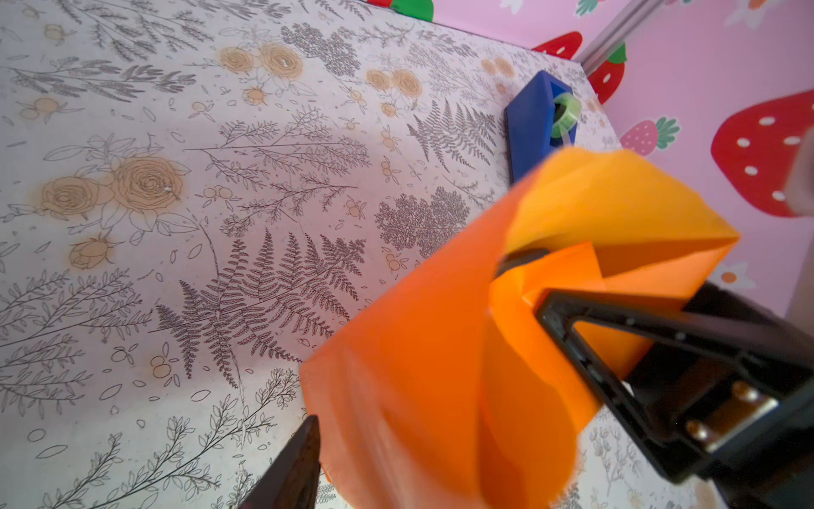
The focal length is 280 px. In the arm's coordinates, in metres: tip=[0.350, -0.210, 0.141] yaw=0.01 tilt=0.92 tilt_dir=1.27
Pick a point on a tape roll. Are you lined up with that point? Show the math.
Tape roll: at (566, 103)
Where the gripper would land if lowered vertically: (322, 412)
Gap right in the picture ≈ 0.251 m
Gap up in the picture ≈ 0.317 m
Picture right, in the arm's axes = (cos(yaw), sin(yaw)) = (cos(0.01), sin(0.01)) = (1.000, 0.010)
Picture up, in the arm's axes = (-sin(yaw), cos(yaw)) = (-0.010, 1.000)
Move = gap right × picture right + gap up × picture up = 0.251 × (1.000, 0.010) + 0.317 × (-0.010, 1.000) = (0.248, 0.320) m
Goal = tip + move = (0.350, -0.210) + (0.248, 0.320) = (0.598, 0.110) m
Length of the move = √(0.248² + 0.320²) = 0.405 m
Lined up (within 0.02 m)? 0.405 ≥ 0.02, so no
